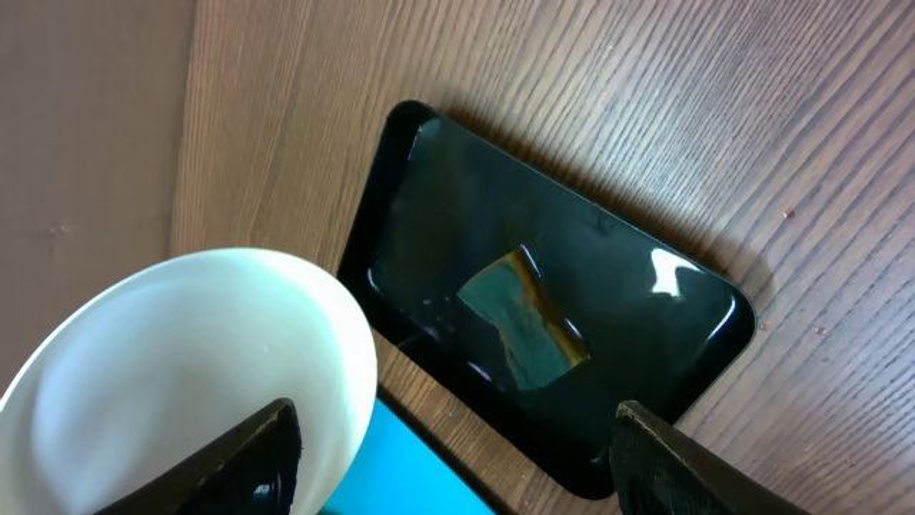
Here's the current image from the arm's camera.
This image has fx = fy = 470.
The estimate for the length of the black tray is twenty-seven centimetres.
The black tray has a depth from the camera of thirty-one centimetres.
